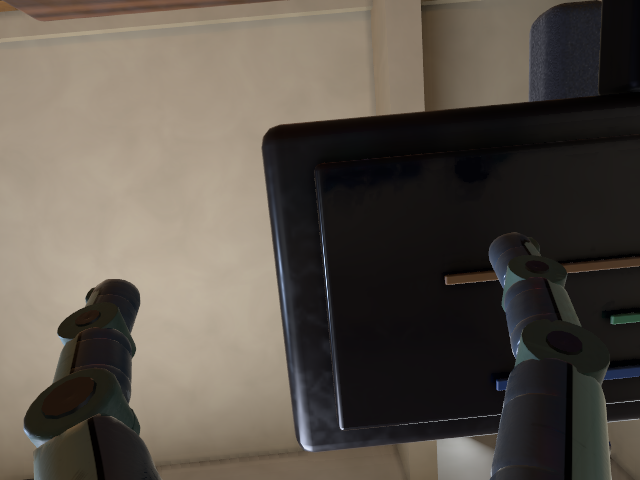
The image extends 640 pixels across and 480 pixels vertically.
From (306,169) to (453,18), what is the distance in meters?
2.23

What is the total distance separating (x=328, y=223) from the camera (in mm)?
413

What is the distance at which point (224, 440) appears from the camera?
2.57 metres

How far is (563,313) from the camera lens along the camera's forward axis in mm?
62

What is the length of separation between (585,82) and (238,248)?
1.88 meters

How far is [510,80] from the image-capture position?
7.152 ft

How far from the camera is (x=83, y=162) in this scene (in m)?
2.19

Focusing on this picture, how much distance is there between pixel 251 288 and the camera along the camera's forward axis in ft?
7.77

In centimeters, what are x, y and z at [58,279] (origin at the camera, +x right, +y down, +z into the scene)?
(-167.8, 25.3, 232.0)

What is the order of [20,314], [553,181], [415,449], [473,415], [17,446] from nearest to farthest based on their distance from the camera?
[553,181], [473,415], [415,449], [20,314], [17,446]

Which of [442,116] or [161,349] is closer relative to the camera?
[442,116]

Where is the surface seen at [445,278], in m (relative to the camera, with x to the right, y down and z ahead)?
(0.146, 0.045, 0.420)

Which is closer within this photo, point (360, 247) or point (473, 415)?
point (360, 247)

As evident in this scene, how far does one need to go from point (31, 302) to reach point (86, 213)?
712 millimetres

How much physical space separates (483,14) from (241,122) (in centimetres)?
155.2

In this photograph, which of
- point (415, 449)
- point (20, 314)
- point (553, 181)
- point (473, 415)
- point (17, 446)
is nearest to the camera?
point (553, 181)

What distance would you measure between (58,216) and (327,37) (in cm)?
196.8

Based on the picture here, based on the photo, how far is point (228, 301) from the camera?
2.38 metres

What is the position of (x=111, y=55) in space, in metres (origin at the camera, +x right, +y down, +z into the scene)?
(-1.205, -1.067, 2.091)

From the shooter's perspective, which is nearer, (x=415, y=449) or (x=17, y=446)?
(x=415, y=449)

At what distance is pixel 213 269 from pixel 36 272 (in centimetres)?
112.1

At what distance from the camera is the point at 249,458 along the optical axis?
257.6cm

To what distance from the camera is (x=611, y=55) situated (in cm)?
43.5
